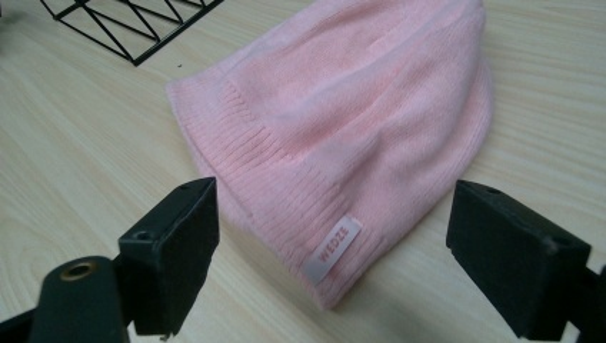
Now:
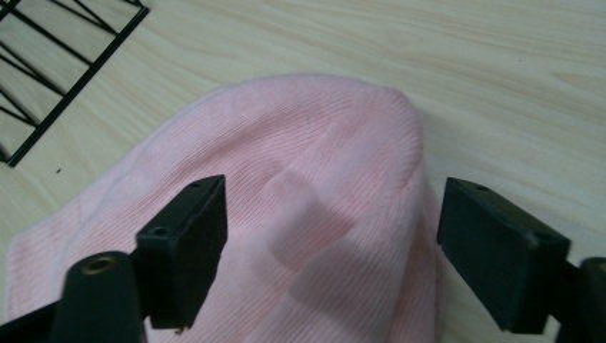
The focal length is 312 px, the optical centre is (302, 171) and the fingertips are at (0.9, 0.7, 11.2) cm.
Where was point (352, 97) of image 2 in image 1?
out of view
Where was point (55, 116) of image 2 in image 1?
[173, 35]
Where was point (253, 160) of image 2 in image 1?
[366, 28]
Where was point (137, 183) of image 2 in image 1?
[281, 39]
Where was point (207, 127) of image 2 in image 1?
[341, 1]
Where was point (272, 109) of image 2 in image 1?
out of view
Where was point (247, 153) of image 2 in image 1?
[362, 24]
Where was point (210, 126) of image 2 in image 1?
[341, 3]
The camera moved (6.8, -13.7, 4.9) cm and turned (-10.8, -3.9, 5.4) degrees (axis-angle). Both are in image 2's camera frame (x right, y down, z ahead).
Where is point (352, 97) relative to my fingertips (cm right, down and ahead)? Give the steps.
Match in image 1: out of view, so can't triangulate
Estimated depth: about 12.7 cm
Right of the camera = (x - centre x) * depth / focal length = (352 - 302) * 12.7 / 312 = 2.0 cm
Down from the camera = (y - centre y) * depth / focal length = (97 - 171) * 12.7 / 312 = -3.0 cm
Offset = (right, down, depth) - fingertips = (2.0, -3.0, 12.7) - (0.9, 0.7, 11.2) = (1.1, -3.7, 1.5) cm
Would closing now pinch that exact spot? no
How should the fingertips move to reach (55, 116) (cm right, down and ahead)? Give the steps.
Match in image 1: (173, 35)
Lens distortion: small
Corrected for the turn = (173, 35) rotated by (10.8, 3.9, -5.4) degrees = (170, -23)
Shift in y = -23 - 116 = -139 px
Pixels from centre = -23 - 171 = -194 px
Depth = (focal length * move down - pixels from centre * move ahead) / shift = (312 * (-13.7) - (-194) * 4.9) / (-139) = (-4274.4 - (-950.6)) / (-139) = -3323.8 / (-139) = 23.9 cm
Right of the camera: about -19.2 cm
Down from the camera: about -4.3 cm
Offset = (right, down, depth) - fingertips = (-19.2, -4.3, 23.9) - (0.9, 0.7, 11.2) = (-20.1, -5.0, 12.7) cm
Would closing now pinch that exact spot? no
